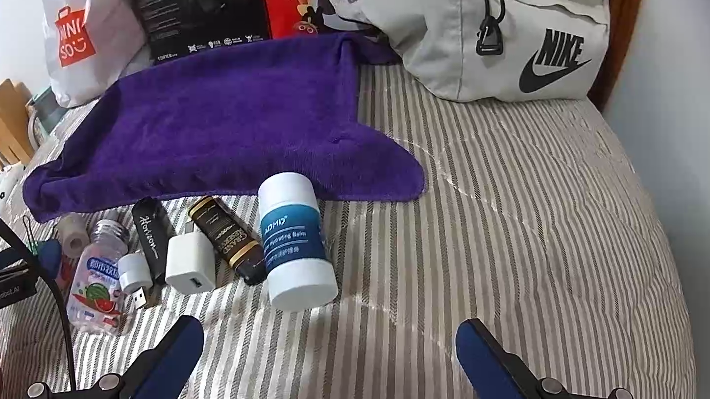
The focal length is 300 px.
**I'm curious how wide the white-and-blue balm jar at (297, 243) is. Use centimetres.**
3.3 centimetres

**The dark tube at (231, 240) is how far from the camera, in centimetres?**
18.3 centimetres

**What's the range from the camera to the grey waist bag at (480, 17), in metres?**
0.183 metres

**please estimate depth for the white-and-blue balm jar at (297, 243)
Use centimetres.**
15.0 centimetres

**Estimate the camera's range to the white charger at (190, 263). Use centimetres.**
15.8 centimetres

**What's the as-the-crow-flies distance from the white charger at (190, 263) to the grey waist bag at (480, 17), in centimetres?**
28.9 centimetres

